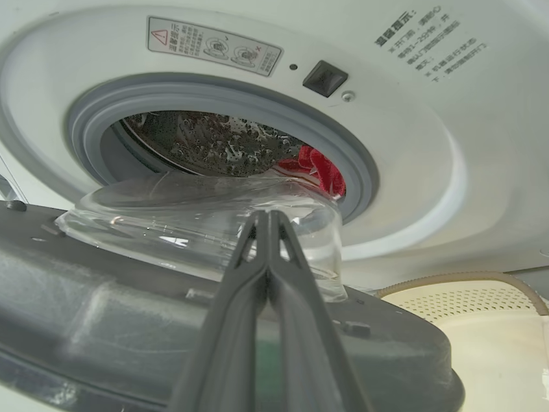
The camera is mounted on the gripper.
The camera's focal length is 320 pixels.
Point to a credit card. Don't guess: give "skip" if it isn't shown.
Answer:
skip
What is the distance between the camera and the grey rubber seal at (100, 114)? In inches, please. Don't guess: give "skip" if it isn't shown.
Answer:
Roughly 10.3in.
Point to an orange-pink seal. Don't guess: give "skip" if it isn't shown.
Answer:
skip
